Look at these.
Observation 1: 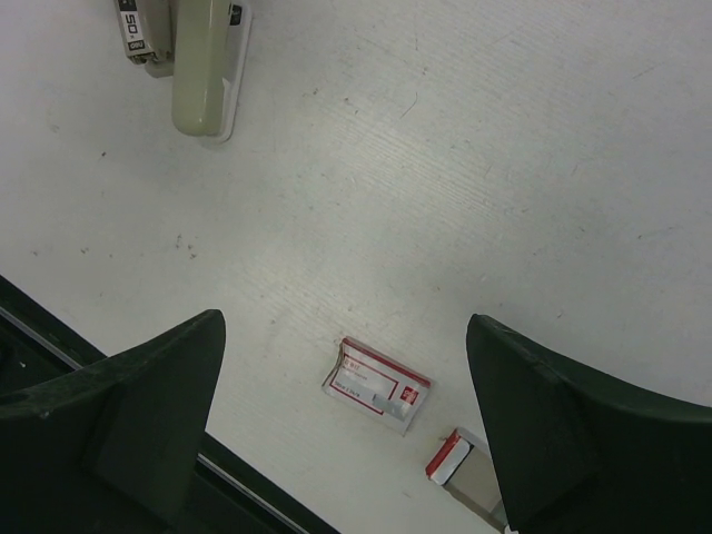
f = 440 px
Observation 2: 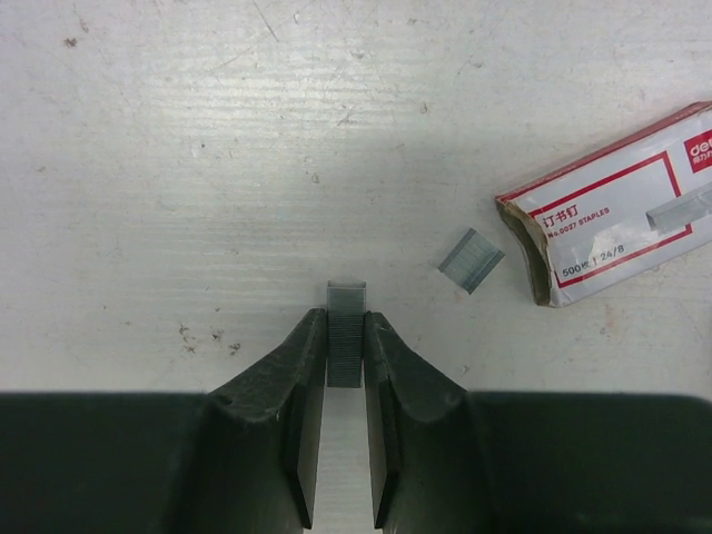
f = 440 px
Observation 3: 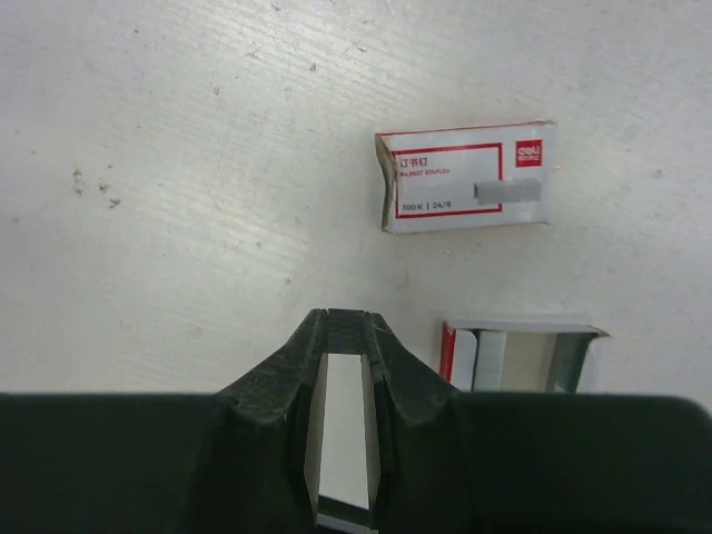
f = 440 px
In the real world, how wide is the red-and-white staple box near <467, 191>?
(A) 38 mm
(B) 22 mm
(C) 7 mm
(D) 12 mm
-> (A)
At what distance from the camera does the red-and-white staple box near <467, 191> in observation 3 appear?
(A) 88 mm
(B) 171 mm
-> (B)
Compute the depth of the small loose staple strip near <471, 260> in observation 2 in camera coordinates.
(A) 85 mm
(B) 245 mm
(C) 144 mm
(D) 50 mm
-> (C)
